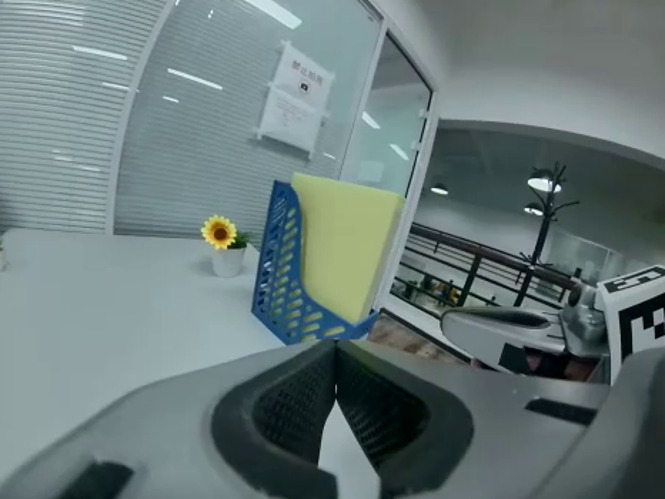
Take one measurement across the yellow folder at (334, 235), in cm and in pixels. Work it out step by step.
Physical size ≈ 21.1 cm
Endpoints: (317, 301), (349, 184)
Apparent size = √((349 − 317)² + (301 − 184)²) = 121 px
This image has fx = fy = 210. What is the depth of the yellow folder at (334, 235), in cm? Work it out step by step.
Distance from the camera = focal length × physical size ÷ apparent size = 210 × 21.1 ÷ 121 = 36.6 cm
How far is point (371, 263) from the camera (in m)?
0.314
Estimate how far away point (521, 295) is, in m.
1.217
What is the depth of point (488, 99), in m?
1.600
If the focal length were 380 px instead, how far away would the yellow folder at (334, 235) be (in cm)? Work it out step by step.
Distance from the camera = focal length × physical size ÷ apparent size = 380 × 21.1 ÷ 121 = 66.3 cm
